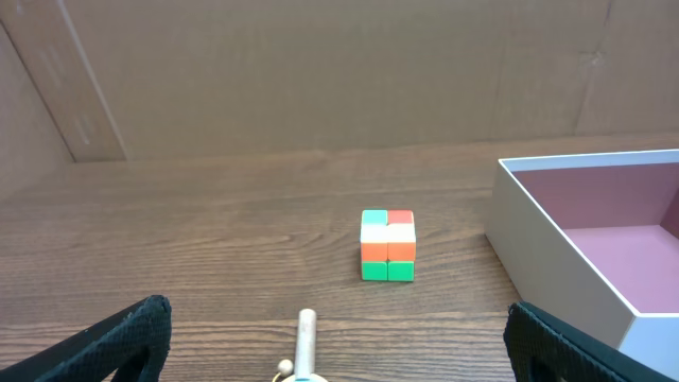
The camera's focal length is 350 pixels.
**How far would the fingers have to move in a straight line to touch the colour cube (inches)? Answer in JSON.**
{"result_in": 9.1}

